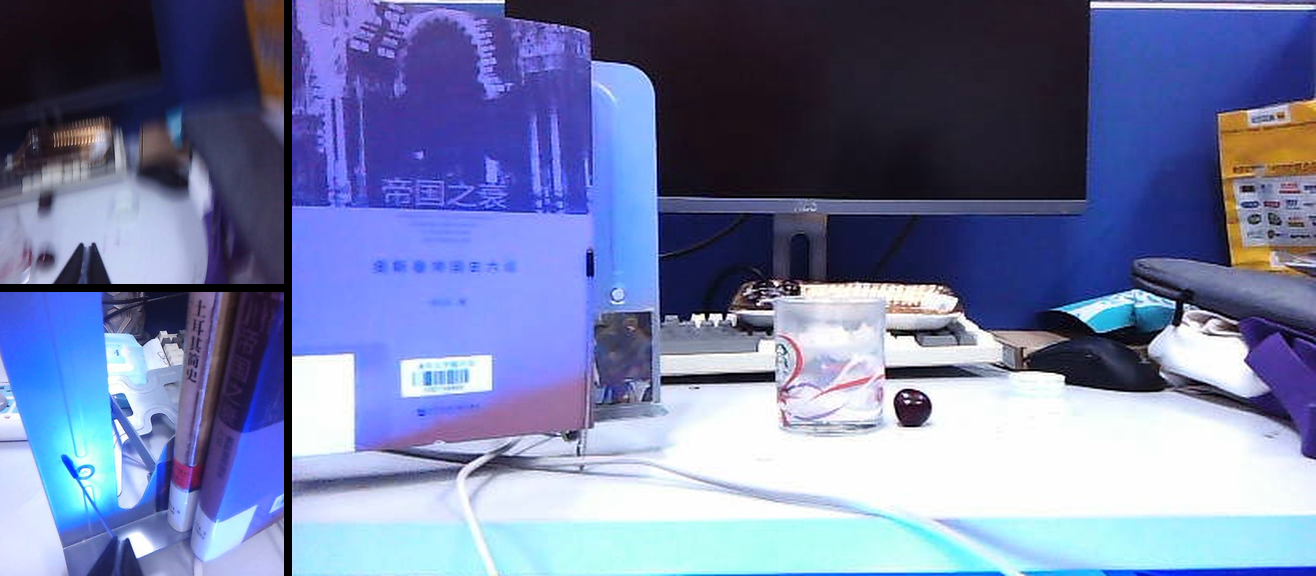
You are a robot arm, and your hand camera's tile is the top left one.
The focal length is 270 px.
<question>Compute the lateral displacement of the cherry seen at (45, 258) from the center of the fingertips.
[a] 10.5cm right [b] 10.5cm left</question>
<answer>[b]</answer>
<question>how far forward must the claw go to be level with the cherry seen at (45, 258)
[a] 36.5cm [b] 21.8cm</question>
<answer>[b]</answer>
